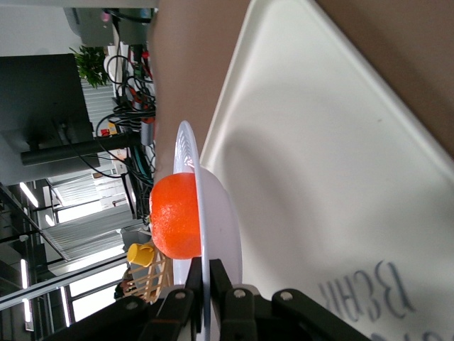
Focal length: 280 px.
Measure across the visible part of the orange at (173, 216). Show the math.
Actual size ~ 6.1 cm
Edge pixels: (171, 175), (177, 258)
Apparent size = sqrt((177 - 171)**2 + (258 - 175)**2) = 83 px
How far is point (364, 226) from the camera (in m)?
0.16
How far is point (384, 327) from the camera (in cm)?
16.3
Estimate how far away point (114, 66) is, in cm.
90.1
